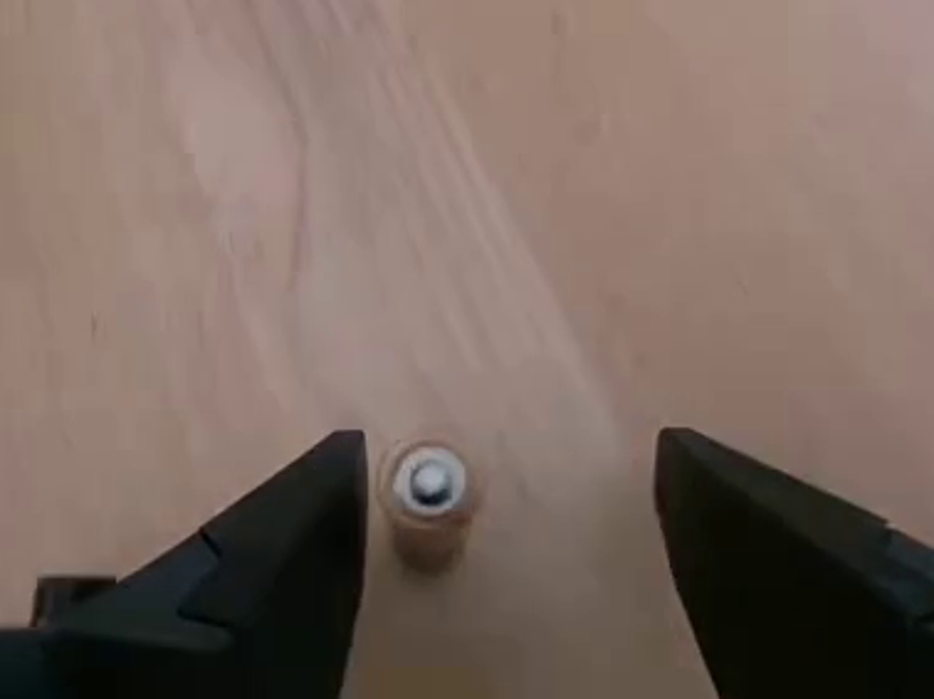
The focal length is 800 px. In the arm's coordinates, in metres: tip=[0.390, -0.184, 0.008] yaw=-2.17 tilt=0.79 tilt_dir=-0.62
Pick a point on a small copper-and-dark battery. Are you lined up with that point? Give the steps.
Small copper-and-dark battery: pixel (428, 497)
Going straight down, the gripper lands at: (507, 480)
Offset right in the picture ≈ -0.011 m
Offset up in the picture ≈ -0.003 m
Picture right, in the arm's axes = (cos(yaw), sin(yaw)) = (cos(-2.17), sin(-2.17)) = (-0.564, -0.826)
Picture up, in the arm's axes = (-sin(yaw), cos(yaw)) = (0.826, -0.564)
Move = offset right × picture right + offset up × picture up = -0.011 × (-0.564, -0.826) + (-0.003) × (0.826, -0.564) = (0.004, 0.011) m
Goal = tip + move = (0.390, -0.184) + (0.004, 0.011) = (0.394, -0.173) m
Length of the move = √(0.004² + 0.011²) = 0.012 m
Lined up (within 0.02 m)? 0.012 < 0.02, so yes
